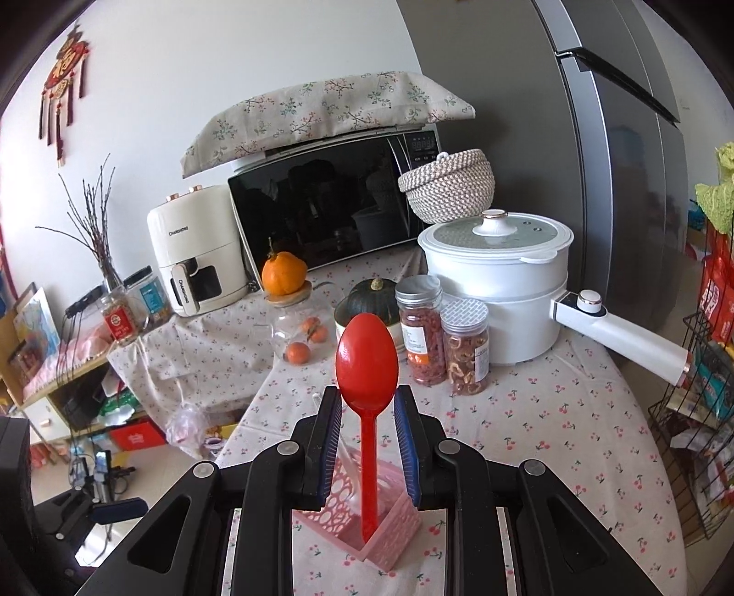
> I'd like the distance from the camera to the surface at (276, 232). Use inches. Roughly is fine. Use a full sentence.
Looking through the camera, the surface at (276, 232) is about 21 in away.
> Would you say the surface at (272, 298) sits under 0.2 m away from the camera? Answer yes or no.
No
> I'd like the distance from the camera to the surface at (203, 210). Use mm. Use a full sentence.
The z-distance from the camera to the surface at (203, 210) is 517 mm.
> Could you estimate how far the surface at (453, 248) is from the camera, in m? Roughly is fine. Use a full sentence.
The surface at (453, 248) is at a depth of 0.33 m.
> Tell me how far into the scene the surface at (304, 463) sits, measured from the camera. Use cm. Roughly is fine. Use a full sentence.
Relative to the camera, the surface at (304, 463) sits at a depth of 7 cm.
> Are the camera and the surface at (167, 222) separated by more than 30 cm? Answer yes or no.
Yes
